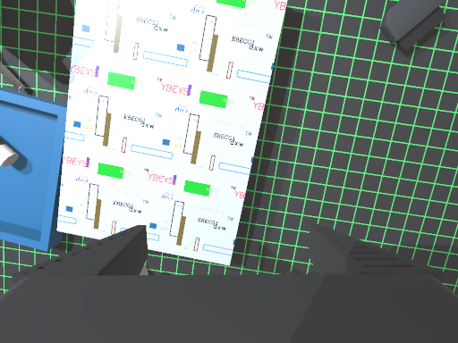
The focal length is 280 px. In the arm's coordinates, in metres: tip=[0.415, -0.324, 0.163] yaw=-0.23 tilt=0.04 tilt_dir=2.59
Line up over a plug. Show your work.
Plug: at (411, 21)
Going straight down, the gripper lands at: (232, 191)
Offset right in the picture ≈ 0.126 m
Offset up in the picture ≈ 0.120 m
Picture right, in the arm's axes = (cos(yaw), sin(yaw)) = (cos(-0.23), sin(-0.23)) = (0.974, -0.228)
Picture up, in the arm's axes = (-sin(yaw), cos(yaw)) = (0.228, 0.974)
Move = offset right × picture right + offset up × picture up = 0.126 × (0.974, -0.228) + 0.120 × (0.228, 0.974) = (0.150, 0.088) m
Goal = tip + move = (0.415, -0.324) + (0.150, 0.088) = (0.565, -0.236) m
Length of the move = √(0.150² + 0.088²) = 0.174 m
Lined up before moving (within 0.02 m)? 0.174 ≥ 0.02, so no
